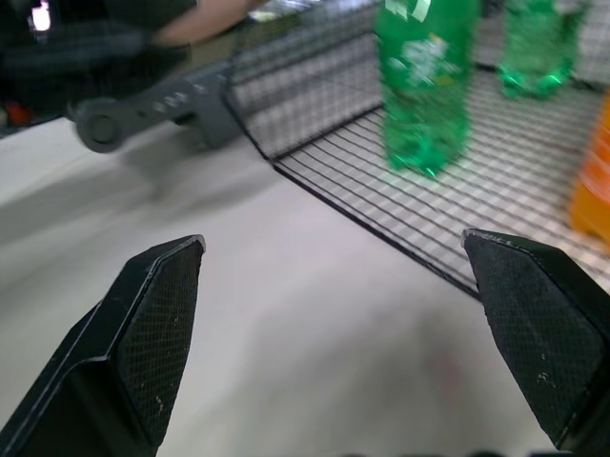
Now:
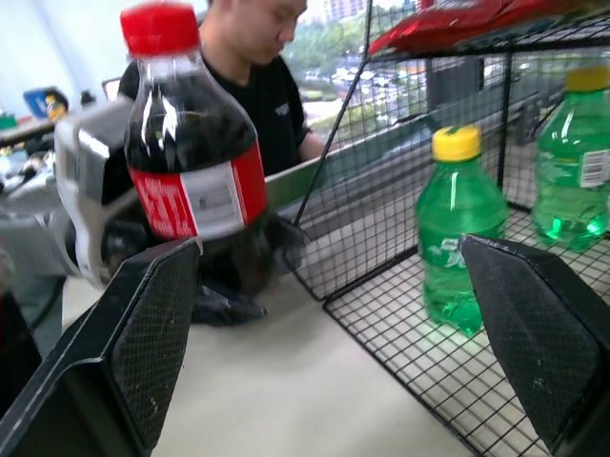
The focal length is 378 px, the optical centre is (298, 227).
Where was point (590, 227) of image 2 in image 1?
[554, 74]
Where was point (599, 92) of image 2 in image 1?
out of view
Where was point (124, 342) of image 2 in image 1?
on the gripper
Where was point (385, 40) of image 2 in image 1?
out of view
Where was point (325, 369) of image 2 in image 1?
[280, 223]
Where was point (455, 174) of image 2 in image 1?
out of view
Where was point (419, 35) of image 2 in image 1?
out of view
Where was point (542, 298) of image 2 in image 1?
on the gripper
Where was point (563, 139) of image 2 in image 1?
out of view
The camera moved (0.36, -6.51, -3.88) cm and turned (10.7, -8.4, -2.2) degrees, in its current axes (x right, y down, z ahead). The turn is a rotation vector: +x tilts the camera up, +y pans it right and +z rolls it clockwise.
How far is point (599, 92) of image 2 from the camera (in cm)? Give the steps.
In image 1: out of view, so can't triangulate
Depth by eye ≈ 29.9 cm
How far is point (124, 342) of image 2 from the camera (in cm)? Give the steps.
In image 1: it moves with the camera, so can't triangulate
Depth by eye ≈ 6.1 cm
